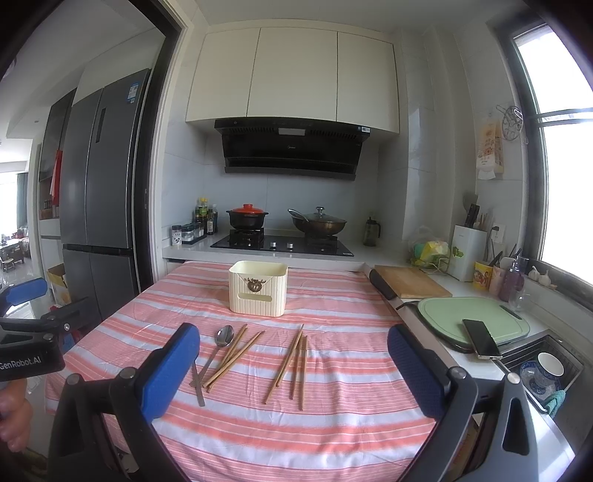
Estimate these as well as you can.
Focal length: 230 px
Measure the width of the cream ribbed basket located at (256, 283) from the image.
16.1 centimetres
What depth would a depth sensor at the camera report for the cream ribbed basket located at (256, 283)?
61.5 centimetres
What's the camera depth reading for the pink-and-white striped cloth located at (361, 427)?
28.0 centimetres
